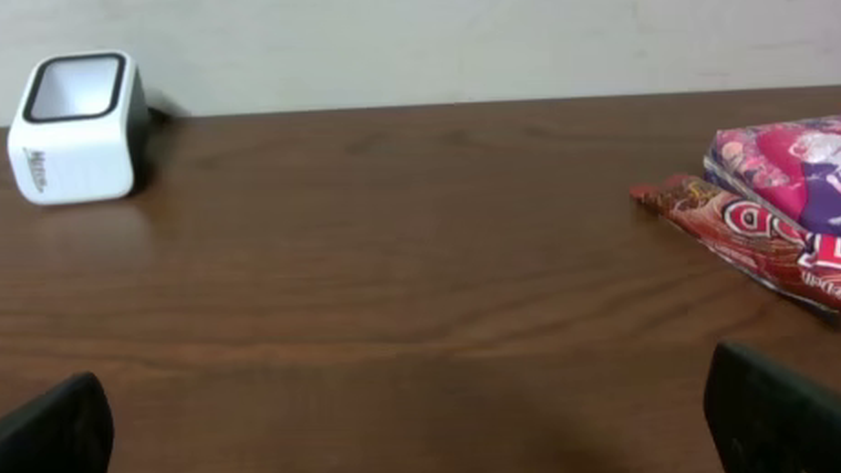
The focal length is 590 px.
Operator: Range to the brown-red snack packet seen at (x=830, y=271), in mm? Digits only.
Robot: 313
Operator: Left or right: where is the brown-red snack packet seen at (x=830, y=271) relative to the jaws?
Robot: right
